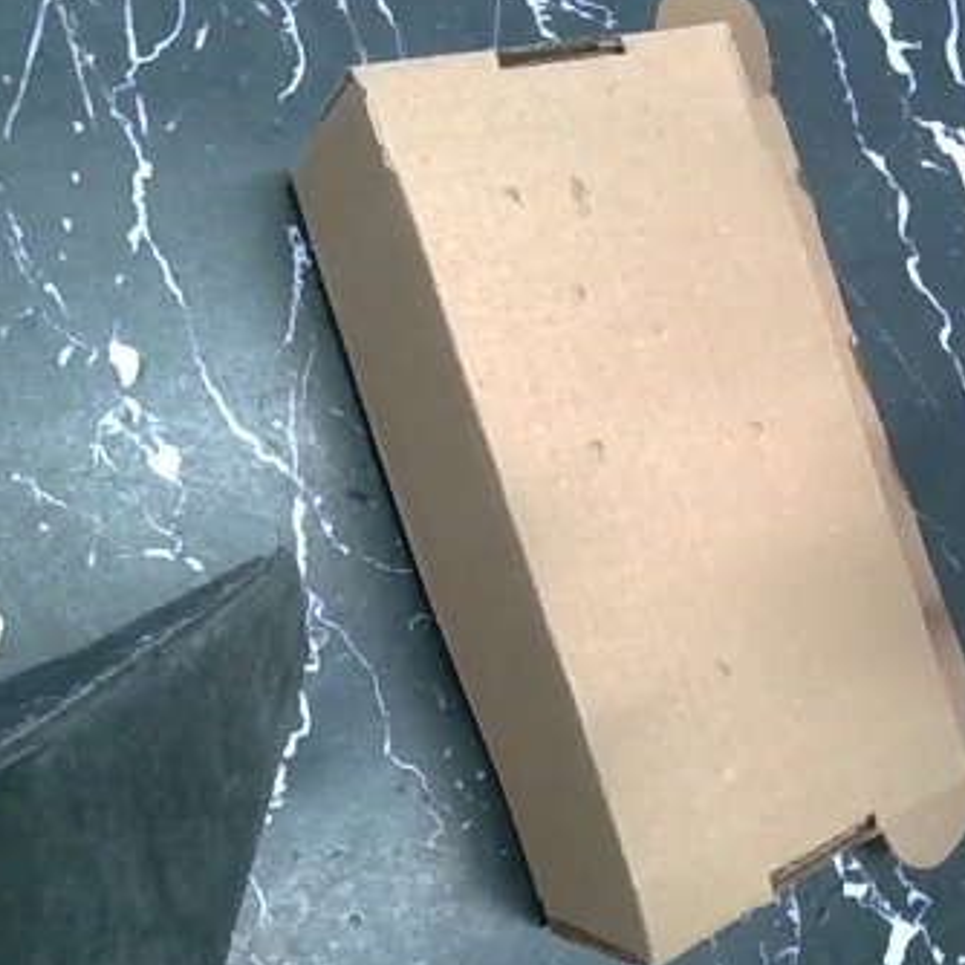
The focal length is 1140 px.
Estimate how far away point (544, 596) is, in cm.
21.3
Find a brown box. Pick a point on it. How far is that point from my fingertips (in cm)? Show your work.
Where the fingertips would meet: at (632, 597), depth ≈ 14.9 cm
Brown box: at (567, 235), depth ≈ 22.7 cm
Ahead = object depth - fingertip depth = 22.7 - 14.9 = 7.8 cm
Right of the fingertips ≈ -1.4 cm
Down from the fingertips ≈ -6.2 cm
Total distance = √(ahead² + right² + down²) = √(7.8² + (-1.4)² + (-6.2)²) = 10.1 cm
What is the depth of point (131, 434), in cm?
23.2
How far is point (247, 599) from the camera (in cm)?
13.0
